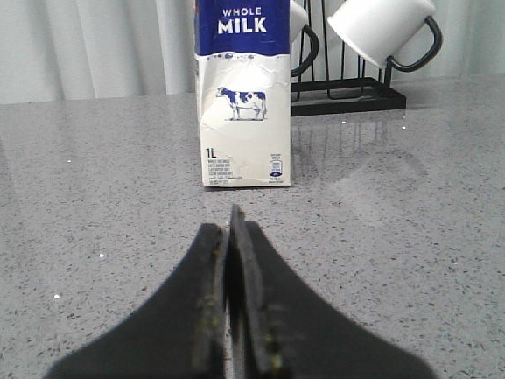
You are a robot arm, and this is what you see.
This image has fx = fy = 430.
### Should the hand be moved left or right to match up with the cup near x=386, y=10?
Right for the cup near x=386, y=10.

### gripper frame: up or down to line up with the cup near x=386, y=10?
Go up.

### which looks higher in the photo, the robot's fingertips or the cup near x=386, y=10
The cup near x=386, y=10 is higher in the photo.

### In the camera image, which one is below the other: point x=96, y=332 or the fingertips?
Point x=96, y=332 appears below the fingertips in the camera image.

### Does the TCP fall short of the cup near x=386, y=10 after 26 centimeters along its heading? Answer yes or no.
yes

